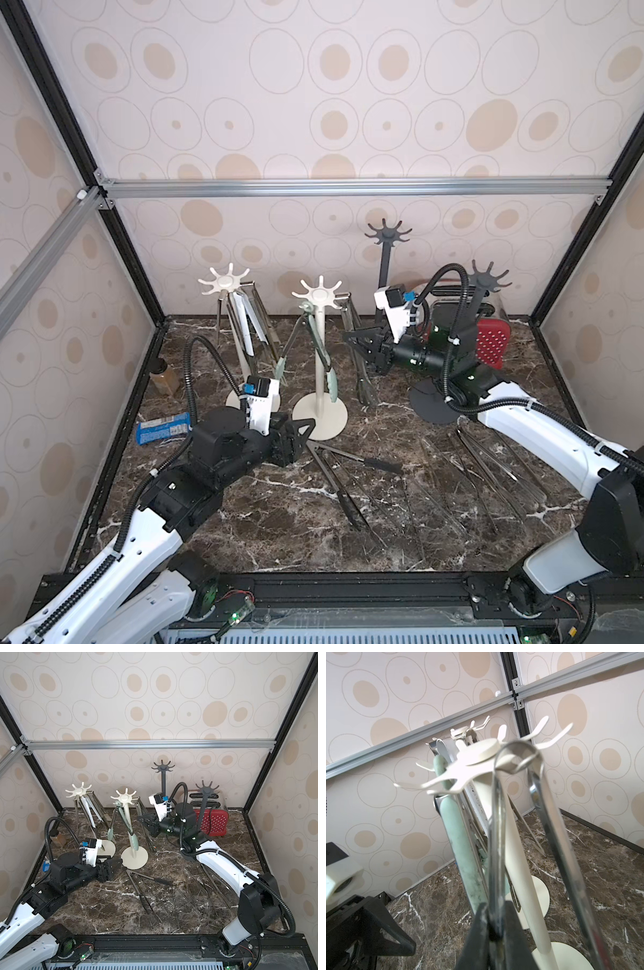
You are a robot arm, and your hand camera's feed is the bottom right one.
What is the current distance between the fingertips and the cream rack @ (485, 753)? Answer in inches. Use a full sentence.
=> The separation between the fingertips and the cream rack @ (485, 753) measures 3.1 inches.
